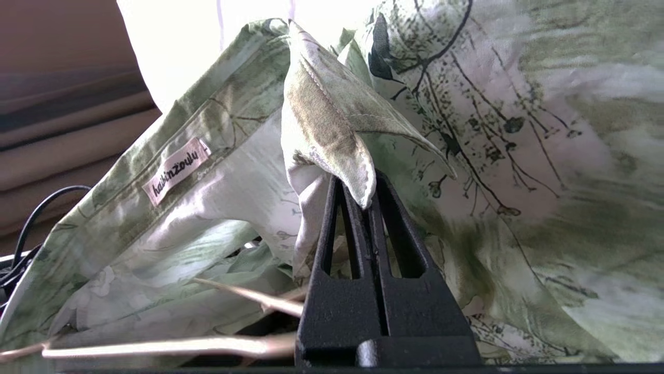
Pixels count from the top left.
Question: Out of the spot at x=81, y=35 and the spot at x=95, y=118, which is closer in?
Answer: I'd say the spot at x=81, y=35.

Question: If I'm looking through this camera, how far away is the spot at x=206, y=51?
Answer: The spot at x=206, y=51 sits about 15.5 inches away.

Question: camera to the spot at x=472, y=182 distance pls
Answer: I'd say 7.0 inches.

